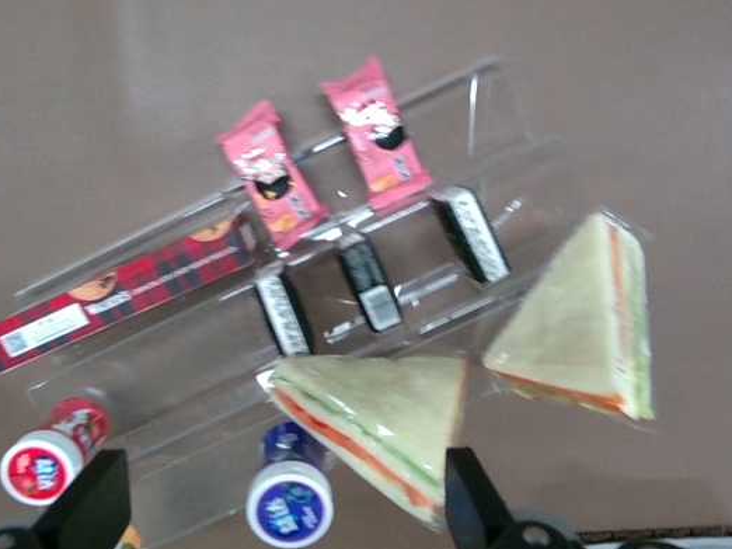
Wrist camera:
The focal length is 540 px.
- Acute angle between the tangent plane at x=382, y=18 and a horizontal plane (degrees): 0 deg
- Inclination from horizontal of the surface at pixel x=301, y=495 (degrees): 8 deg
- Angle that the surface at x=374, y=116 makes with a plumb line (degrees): 89 deg
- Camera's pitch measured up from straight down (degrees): 12 deg
